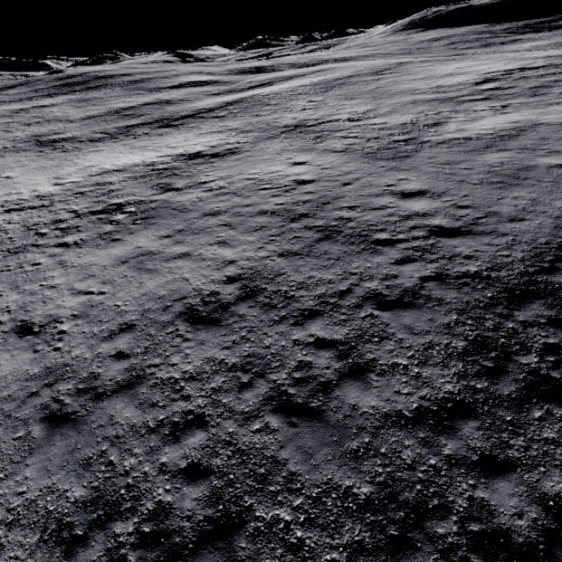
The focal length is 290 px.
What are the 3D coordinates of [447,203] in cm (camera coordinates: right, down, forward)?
(671, -314, 1171)

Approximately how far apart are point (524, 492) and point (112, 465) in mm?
8036

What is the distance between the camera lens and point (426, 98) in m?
24.8

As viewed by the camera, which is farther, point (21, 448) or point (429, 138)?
point (429, 138)

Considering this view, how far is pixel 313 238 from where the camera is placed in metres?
11.5

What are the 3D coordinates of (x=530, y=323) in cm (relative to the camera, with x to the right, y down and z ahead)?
(631, 107, 738)

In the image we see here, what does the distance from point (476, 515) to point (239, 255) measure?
31.2 ft

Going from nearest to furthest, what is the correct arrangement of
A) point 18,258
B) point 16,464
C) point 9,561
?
point 9,561 → point 16,464 → point 18,258

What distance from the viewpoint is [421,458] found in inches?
225

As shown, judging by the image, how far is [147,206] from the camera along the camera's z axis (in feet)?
54.2

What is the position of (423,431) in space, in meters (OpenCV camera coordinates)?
(2.95, 3.10, 6.02)

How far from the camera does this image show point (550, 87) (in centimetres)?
2156

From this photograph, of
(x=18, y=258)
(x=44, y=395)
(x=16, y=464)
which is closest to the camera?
(x=16, y=464)

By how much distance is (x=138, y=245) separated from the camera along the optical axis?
13071 mm

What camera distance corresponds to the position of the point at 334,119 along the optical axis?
956 inches

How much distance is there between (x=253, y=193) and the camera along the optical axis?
51.6 ft

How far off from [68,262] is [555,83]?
34930mm

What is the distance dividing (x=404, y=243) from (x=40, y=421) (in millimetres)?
11881

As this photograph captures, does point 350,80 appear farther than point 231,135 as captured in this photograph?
Yes

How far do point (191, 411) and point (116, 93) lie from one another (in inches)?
3127

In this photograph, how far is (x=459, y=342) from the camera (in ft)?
24.0

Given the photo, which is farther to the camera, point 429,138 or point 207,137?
point 207,137

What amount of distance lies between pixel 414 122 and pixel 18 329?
24165 millimetres
